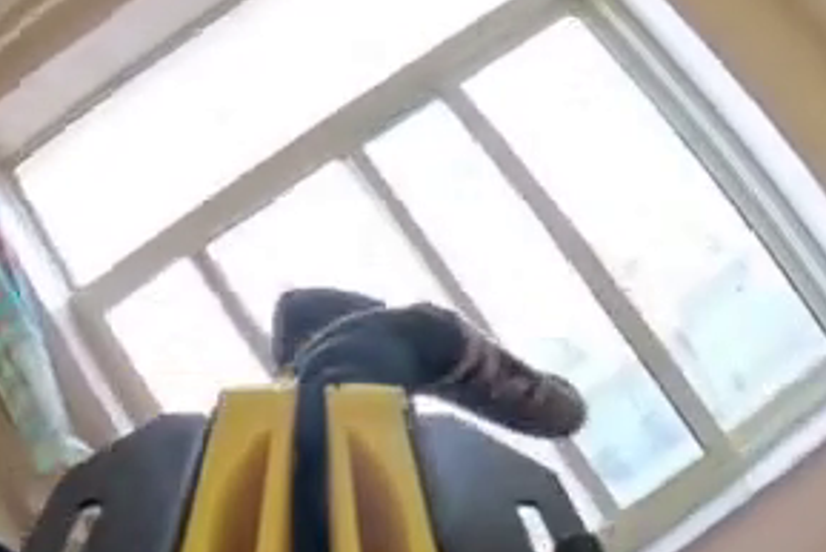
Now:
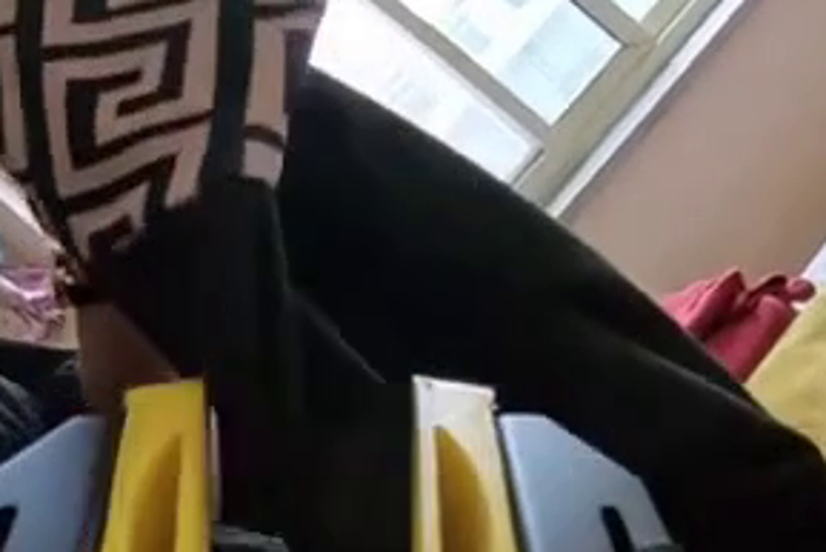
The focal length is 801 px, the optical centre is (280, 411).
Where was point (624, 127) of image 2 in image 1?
[688, 528]
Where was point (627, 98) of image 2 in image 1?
[696, 501]
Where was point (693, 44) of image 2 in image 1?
[768, 465]
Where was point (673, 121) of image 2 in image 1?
[736, 531]
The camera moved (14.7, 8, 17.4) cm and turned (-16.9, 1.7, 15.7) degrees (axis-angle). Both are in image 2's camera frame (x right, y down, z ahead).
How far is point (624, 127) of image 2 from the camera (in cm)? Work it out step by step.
Match in image 1: (688, 528)
Lens distortion: too large to triangulate
Depth by eye ≈ 136.7 cm
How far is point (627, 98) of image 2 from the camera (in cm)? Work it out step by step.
Match in image 1: (696, 501)
Lens distortion: too large to triangulate
Depth by eye ≈ 139.9 cm
